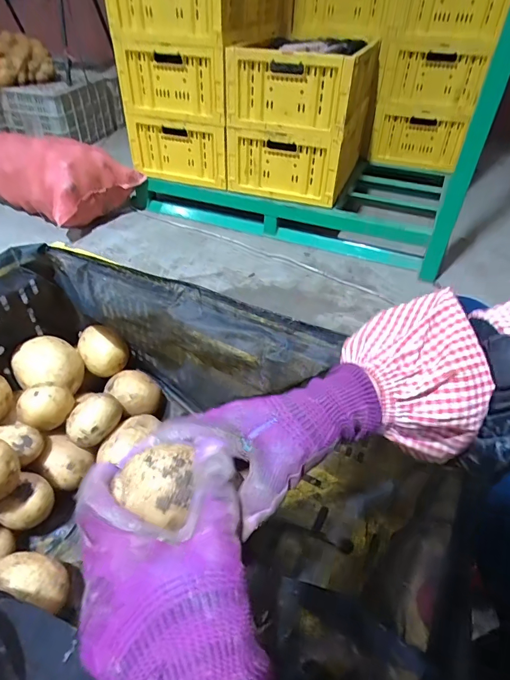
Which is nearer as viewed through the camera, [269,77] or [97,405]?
[97,405]

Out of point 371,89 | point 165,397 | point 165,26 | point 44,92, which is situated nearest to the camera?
point 165,397

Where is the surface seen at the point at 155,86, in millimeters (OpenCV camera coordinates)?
(-335, -852, 1379)

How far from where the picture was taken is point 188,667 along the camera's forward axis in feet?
0.607

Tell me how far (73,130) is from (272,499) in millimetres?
2457

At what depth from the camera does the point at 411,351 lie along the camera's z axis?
0.998ft

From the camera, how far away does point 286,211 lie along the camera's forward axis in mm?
1504

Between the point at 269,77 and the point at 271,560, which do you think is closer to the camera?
the point at 271,560

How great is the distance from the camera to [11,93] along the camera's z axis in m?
1.958

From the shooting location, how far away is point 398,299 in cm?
135.8

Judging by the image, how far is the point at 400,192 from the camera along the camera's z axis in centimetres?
187.3

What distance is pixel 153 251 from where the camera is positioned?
1.453 m

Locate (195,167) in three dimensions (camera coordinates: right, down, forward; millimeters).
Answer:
(-222, -644, 1528)

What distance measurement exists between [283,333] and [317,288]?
0.898 m

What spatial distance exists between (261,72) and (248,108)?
0.364ft

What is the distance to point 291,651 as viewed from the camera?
251mm

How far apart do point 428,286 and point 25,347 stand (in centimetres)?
122.3

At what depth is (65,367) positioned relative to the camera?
56.5cm

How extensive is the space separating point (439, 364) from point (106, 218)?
5.072ft

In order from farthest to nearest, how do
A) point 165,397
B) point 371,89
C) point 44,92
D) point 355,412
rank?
1. point 44,92
2. point 371,89
3. point 165,397
4. point 355,412

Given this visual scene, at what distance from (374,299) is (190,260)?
636mm

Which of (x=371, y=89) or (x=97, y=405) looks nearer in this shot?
(x=97, y=405)

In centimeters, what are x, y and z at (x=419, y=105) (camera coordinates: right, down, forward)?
(83.5, -119.3, 208.4)
